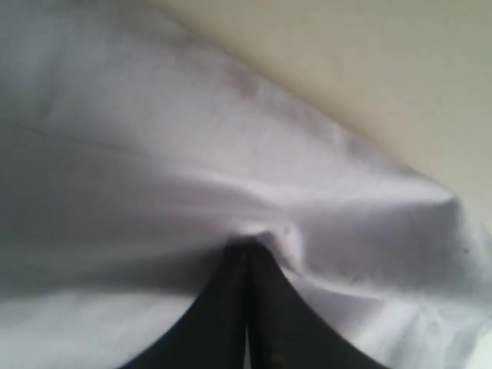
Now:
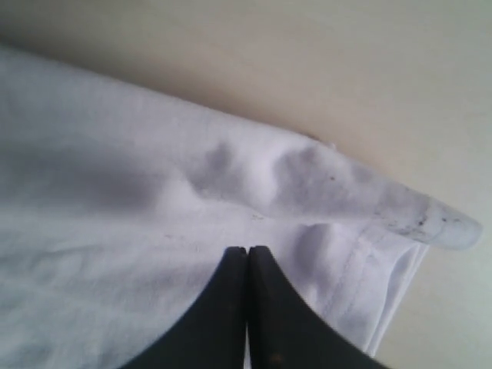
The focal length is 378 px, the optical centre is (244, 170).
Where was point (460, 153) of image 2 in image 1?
out of view
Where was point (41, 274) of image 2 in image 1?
hidden
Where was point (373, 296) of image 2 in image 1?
out of view
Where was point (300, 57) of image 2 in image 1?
out of view
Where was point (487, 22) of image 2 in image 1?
out of view
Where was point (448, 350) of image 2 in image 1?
out of view
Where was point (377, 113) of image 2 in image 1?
out of view
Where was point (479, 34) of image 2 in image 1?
out of view
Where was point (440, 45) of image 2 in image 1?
out of view
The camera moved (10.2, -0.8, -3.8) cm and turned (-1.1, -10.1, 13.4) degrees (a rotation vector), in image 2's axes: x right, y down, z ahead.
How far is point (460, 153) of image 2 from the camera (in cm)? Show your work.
In image 1: out of view, so can't triangulate
Depth ≈ 15.3 cm
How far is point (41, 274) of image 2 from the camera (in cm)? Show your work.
In image 1: hidden, so can't triangulate
Depth ≈ 15.3 cm
